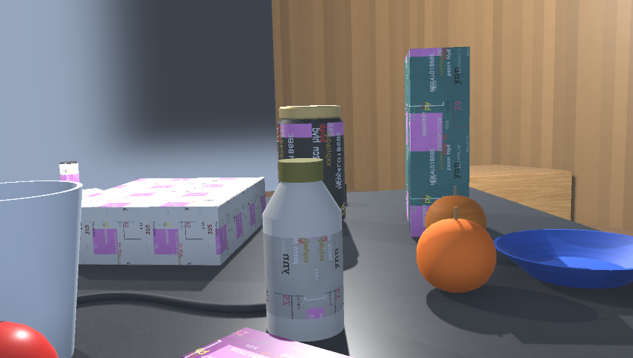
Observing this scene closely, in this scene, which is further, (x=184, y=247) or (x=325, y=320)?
(x=184, y=247)

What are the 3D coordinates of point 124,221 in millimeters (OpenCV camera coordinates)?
(-185, 41, 575)

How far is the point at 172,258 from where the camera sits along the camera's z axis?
1.883ft

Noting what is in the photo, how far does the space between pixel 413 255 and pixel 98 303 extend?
29.3 cm

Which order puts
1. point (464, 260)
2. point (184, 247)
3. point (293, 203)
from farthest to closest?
point (184, 247), point (464, 260), point (293, 203)

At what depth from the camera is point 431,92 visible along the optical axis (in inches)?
25.13

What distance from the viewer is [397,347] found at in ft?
1.22

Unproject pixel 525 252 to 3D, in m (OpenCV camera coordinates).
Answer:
(0.192, 0.068, 0.549)

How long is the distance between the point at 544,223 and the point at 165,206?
443 millimetres

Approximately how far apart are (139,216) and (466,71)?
14.43 inches

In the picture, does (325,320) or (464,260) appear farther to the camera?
(464,260)

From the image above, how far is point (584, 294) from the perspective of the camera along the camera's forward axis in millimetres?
458

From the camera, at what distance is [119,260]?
581 mm

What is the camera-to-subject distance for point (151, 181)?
75.6 centimetres

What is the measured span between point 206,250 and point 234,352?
30.7cm

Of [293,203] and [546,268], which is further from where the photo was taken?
[546,268]

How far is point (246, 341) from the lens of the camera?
11.04 inches

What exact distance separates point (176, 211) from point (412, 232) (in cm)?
25.9

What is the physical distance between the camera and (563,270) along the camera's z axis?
1.499ft

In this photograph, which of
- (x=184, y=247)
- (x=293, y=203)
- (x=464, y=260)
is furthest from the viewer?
(x=184, y=247)

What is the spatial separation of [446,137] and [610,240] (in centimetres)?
19.0

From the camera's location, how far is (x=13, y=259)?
1.067 ft

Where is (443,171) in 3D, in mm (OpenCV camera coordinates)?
(138, -9, 648)
